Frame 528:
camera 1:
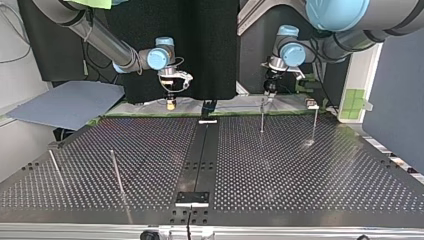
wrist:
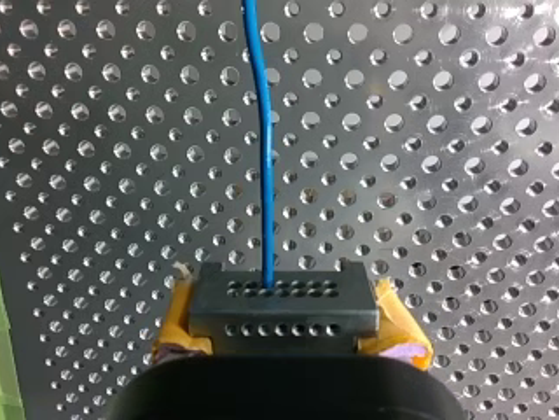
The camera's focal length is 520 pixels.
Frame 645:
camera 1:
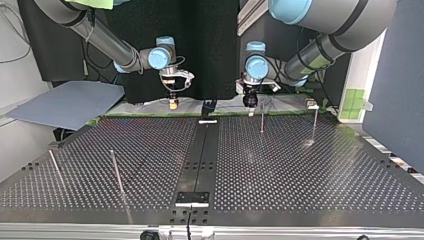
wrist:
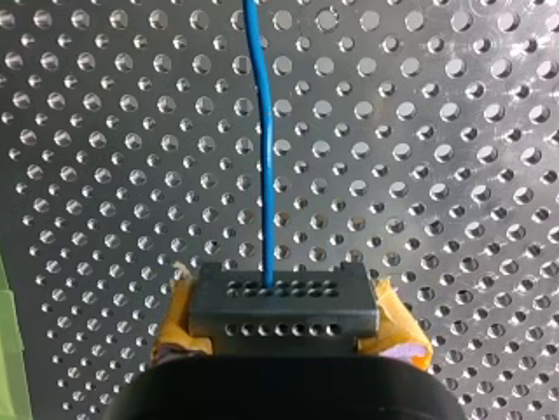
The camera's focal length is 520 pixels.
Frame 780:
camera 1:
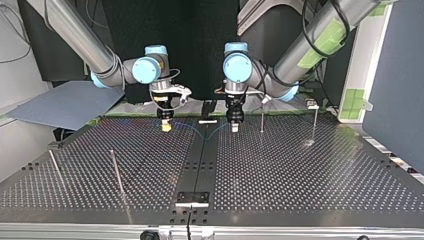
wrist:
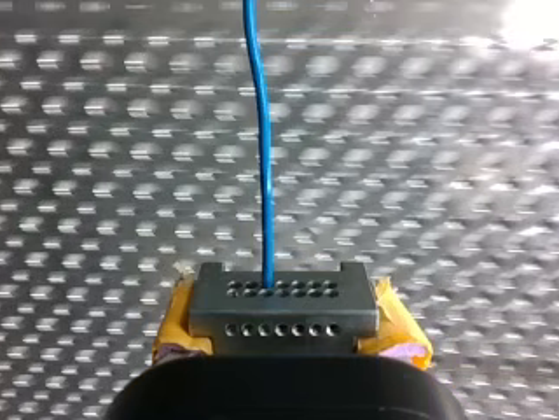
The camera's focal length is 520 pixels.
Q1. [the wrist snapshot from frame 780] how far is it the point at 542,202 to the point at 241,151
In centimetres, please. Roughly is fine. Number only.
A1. 14

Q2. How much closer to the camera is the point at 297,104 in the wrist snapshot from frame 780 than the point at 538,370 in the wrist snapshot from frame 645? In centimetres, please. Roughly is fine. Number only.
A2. 7

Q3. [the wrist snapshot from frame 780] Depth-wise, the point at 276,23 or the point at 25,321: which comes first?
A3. point at 276,23

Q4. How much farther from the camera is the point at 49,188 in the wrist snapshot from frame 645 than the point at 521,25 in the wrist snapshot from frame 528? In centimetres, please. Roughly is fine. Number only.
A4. 7

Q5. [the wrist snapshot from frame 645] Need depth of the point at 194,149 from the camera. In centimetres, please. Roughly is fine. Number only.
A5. 28

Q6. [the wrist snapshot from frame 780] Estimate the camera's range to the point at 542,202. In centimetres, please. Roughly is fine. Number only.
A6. 24

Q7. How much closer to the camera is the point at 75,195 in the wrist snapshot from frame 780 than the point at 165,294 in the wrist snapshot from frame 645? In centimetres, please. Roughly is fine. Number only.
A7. 6

